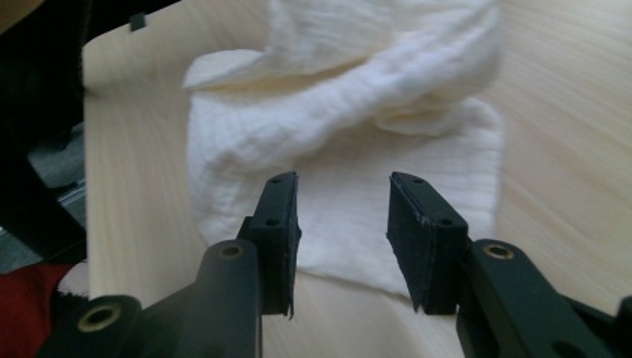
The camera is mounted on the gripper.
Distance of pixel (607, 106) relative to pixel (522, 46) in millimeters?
73 mm
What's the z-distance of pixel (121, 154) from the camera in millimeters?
253 mm
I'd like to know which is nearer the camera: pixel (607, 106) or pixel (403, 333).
pixel (403, 333)
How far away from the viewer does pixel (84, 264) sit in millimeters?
286 mm
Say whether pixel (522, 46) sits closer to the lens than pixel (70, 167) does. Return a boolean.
true
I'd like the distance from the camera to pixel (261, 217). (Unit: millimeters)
76 mm
